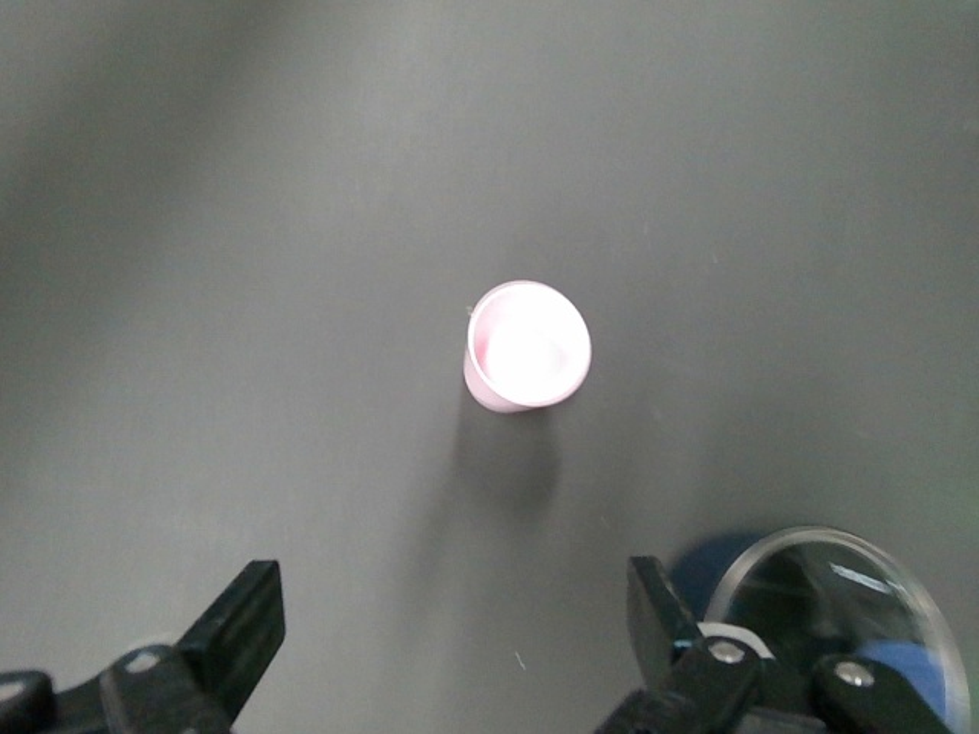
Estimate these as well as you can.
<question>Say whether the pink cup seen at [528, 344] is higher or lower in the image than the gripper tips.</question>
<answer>higher</answer>
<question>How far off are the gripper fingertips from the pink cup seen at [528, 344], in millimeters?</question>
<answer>272</answer>
